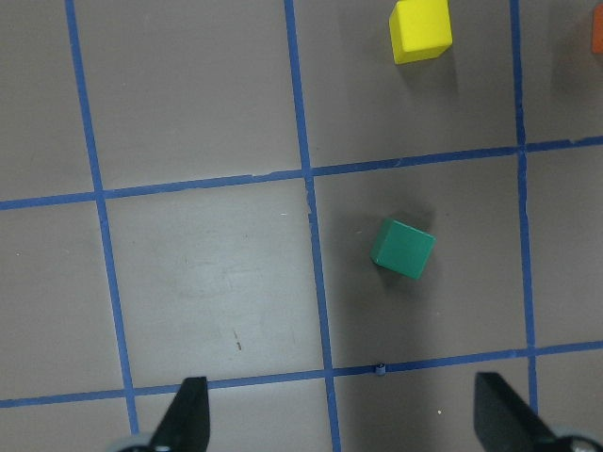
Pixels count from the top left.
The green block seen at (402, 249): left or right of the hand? right
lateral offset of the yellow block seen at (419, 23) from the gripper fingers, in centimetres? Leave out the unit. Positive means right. 9.9
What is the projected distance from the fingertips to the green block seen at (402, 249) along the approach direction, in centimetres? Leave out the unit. 29.2
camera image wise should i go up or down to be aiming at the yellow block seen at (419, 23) up
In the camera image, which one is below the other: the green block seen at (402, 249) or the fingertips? the fingertips
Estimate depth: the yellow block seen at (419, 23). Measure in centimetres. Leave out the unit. 42.8
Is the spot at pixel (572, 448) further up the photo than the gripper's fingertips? no
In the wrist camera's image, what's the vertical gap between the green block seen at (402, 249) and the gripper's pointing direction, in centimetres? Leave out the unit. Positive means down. -0.3
